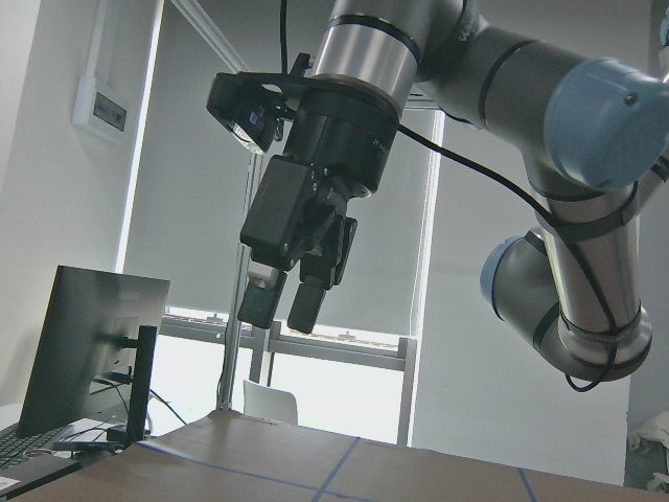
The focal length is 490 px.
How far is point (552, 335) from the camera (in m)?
0.502
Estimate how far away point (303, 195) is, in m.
0.330
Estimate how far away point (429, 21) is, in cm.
34.6
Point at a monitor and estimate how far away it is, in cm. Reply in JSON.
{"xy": [96, 309], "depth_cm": 97.7}
